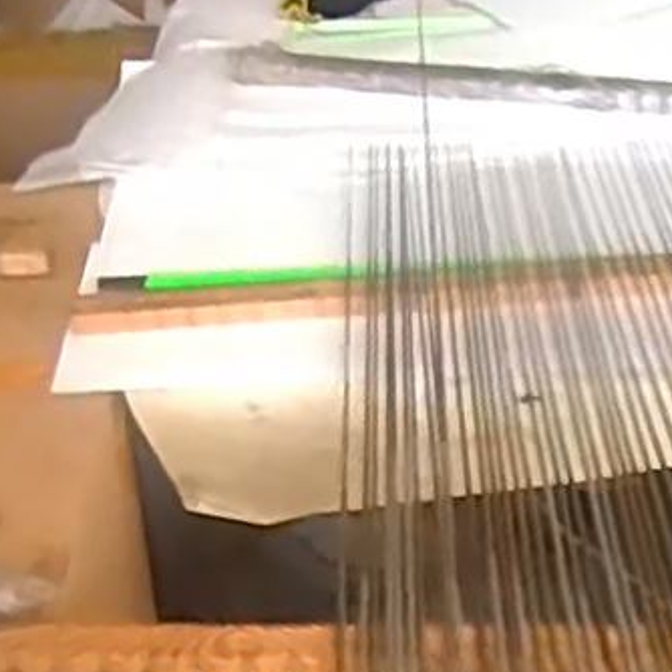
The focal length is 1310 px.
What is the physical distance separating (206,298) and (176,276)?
2.47 inches

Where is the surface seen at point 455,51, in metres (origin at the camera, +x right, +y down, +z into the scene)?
(0.132, -0.311, 1.455)

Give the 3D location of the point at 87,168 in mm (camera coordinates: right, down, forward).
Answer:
(-265, -178, 1424)

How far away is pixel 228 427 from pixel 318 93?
51.2cm

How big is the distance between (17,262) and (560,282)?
1.674ft

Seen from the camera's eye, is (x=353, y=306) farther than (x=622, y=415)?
Yes

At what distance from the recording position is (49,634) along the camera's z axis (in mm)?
841

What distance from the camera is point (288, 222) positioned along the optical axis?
4.181 feet

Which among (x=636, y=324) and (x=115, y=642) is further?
(x=636, y=324)

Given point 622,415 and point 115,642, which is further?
point 622,415

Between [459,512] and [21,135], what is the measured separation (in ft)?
5.652

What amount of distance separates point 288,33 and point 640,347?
77.1cm

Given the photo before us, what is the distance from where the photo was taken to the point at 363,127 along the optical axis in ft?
4.578

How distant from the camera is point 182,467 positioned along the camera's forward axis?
109.8 cm

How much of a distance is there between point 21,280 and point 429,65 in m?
0.513

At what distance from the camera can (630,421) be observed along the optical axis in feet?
3.187

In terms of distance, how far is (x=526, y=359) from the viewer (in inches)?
40.93

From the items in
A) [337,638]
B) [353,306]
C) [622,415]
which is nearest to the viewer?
[337,638]

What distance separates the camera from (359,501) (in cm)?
91.0

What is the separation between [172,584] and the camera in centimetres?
140.1

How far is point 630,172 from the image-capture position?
50.20 inches

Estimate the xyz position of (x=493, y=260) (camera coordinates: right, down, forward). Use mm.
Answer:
(140, -66, 1164)

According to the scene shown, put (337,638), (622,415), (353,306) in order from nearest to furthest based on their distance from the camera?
(337,638) < (622,415) < (353,306)
